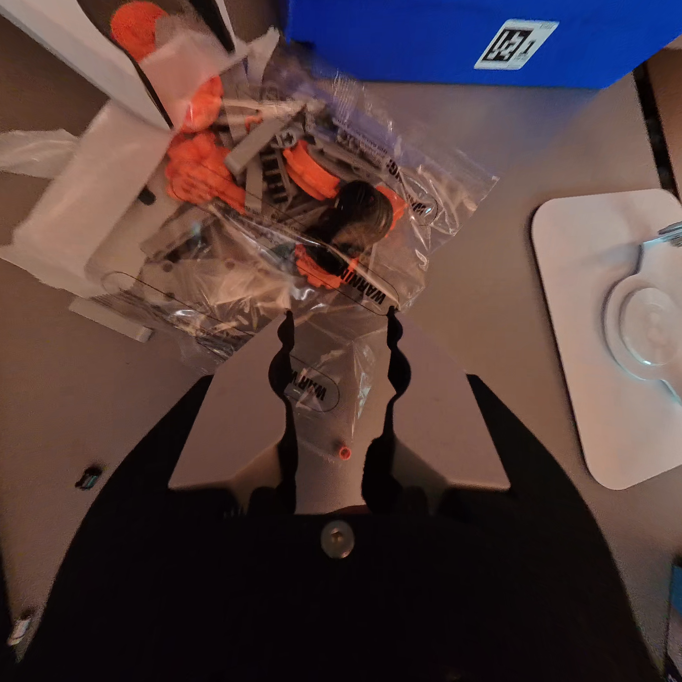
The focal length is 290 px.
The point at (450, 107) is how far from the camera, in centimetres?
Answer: Somewhere near 21.3 cm.
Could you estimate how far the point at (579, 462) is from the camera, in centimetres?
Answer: Its depth is about 21.3 cm.
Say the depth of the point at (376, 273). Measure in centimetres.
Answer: Its depth is about 15.5 cm.
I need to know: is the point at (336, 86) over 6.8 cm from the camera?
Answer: Yes
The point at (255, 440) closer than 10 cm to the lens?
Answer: Yes
